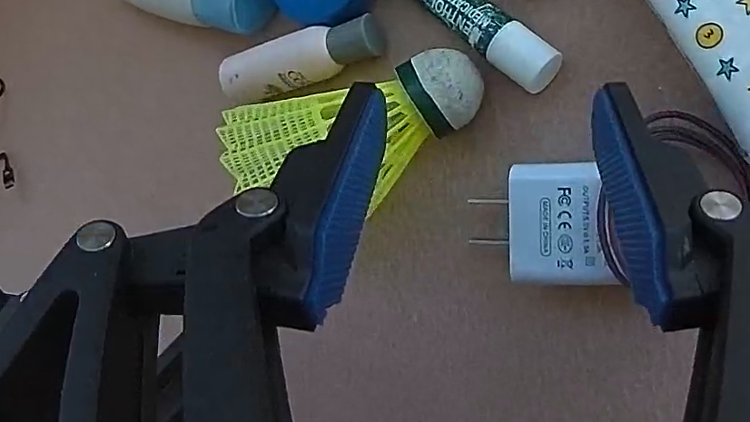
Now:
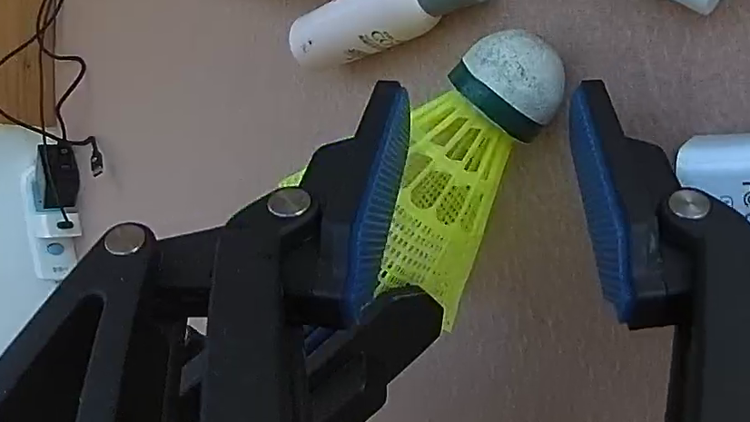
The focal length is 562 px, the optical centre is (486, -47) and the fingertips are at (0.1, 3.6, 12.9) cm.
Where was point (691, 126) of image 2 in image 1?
[526, 157]
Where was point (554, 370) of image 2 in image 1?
[417, 362]
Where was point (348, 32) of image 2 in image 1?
[269, 70]
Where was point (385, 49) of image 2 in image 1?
[296, 88]
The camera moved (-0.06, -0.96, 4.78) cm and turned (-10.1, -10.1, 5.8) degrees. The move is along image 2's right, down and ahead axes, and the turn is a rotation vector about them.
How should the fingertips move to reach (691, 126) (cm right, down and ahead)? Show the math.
Match in image 1: (526, 157)
Lens distortion: large, but it mostly cancels out here
With the camera's turn undone = (526, 157) rotated by (10.1, 10.1, -5.8) degrees = (639, 45)
Disparity in y = 45 - 126 = -81 px
Pixels from centre = 45 - (-47) = 92 px
Depth = (focal length * move down - pixels from centre * move ahead) / disparity = (562 * (-0.96) - 92 * 4.78) / (-81) = (-539.52 - 439.76) / (-81) = -979.28 / (-81) = 12.1 cm
Right of the camera ~ 4.8 cm
Down from the camera ~ 4.1 cm
Offset = (right, down, depth) - fingertips = (4.8, 4.1, 12.1) - (0.1, 3.6, 12.9) = (4.7, 0.5, -0.8) cm
Is that point where the fingertips would close? maybe
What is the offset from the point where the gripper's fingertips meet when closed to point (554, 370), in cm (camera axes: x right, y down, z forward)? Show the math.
Match in image 1: (417, 362)
Lens distortion: large, but it mostly cancels out here
With the camera's turn undone = (417, 362) rotated by (10.1, 10.1, -5.8) degrees = (551, 226)
Disparity in y = 226 - 370 = -144 px
Pixels from centre = 226 - (-47) = 273 px
Depth = (focal length * move down - pixels from centre * move ahead) / disparity = (562 * (-0.96) - 273 * 4.78) / (-144) = (-539.52 - 1304.94) / (-144) = -1844.46 / (-144) = 12.8 cm
Right of the camera ~ 2.0 cm
Down from the camera ~ 12.0 cm
Offset = (right, down, depth) - fingertips = (2.0, 12.0, 12.8) - (0.1, 3.6, 12.9) = (1.9, 8.4, -0.1) cm
Is that point where the fingertips would close? no
